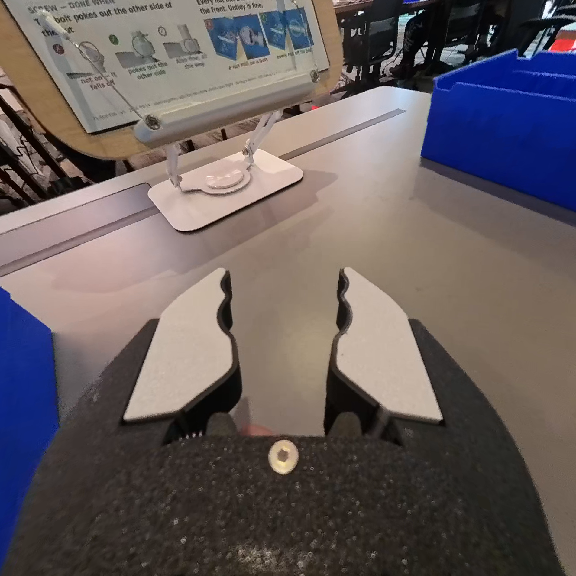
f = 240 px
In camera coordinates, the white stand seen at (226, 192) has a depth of 14.7 in.
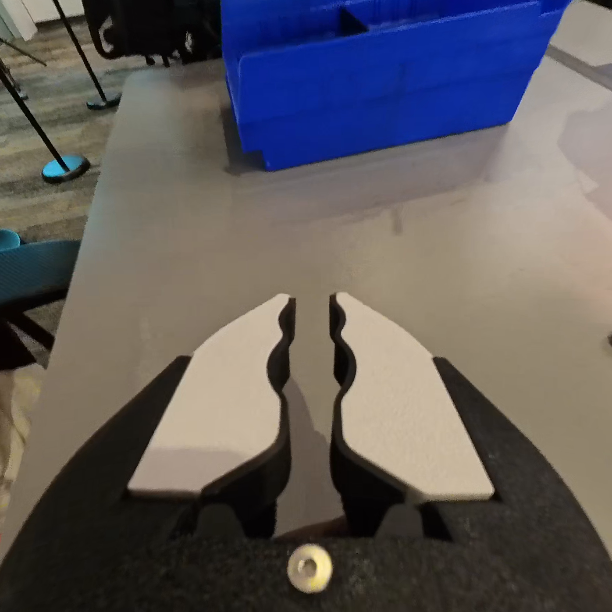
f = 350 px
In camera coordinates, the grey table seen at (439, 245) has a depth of 10.9 in.
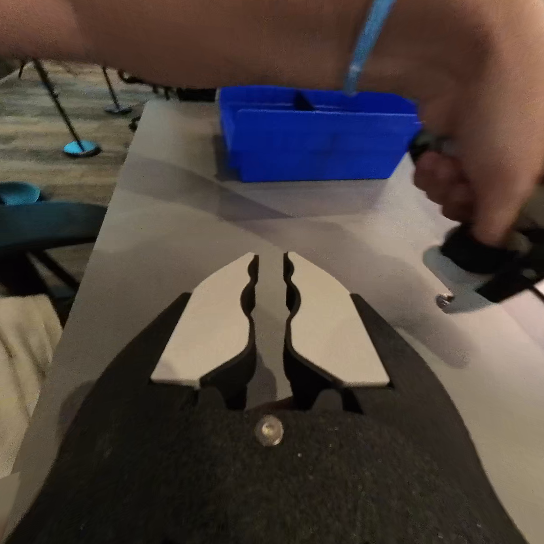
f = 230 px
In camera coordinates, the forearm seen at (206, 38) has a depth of 6.0 in.
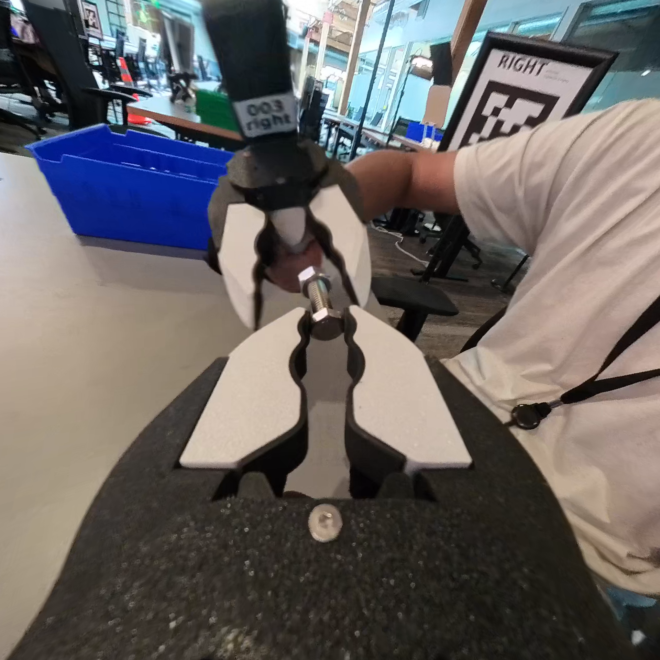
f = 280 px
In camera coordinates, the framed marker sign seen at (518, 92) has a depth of 22.9 in.
